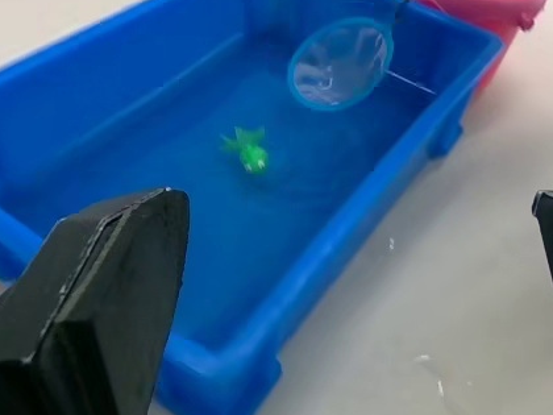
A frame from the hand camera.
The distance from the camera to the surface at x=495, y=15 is 13.3 in.
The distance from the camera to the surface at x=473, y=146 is 14.1 in.
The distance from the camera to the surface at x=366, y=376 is 9.2 in.
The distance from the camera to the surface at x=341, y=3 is 14.2 in.
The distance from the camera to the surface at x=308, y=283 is 8.5 in.
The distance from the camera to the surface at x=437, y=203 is 12.5 in.
